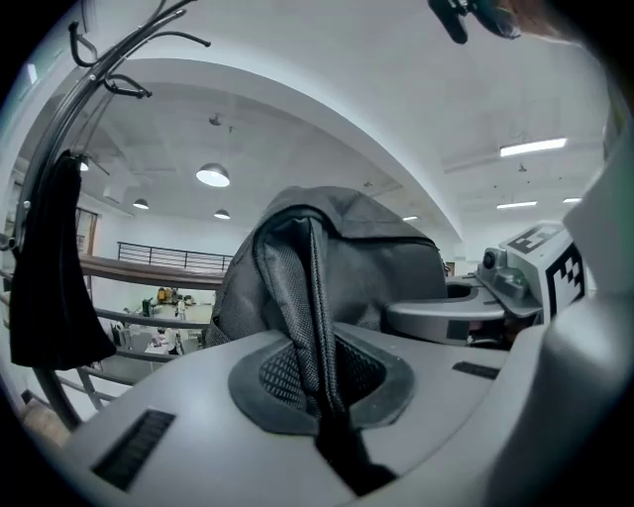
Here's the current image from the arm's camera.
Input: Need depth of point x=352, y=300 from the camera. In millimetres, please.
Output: Roughly 129mm.
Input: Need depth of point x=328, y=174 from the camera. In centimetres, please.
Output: Somewhere near 368.9cm.
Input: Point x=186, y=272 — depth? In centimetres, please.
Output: I'd estimate 47.7cm.
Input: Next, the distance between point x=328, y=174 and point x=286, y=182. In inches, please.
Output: It comes to 48.3in.
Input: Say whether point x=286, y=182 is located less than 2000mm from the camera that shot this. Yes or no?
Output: no
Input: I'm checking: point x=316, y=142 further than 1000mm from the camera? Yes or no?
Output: yes
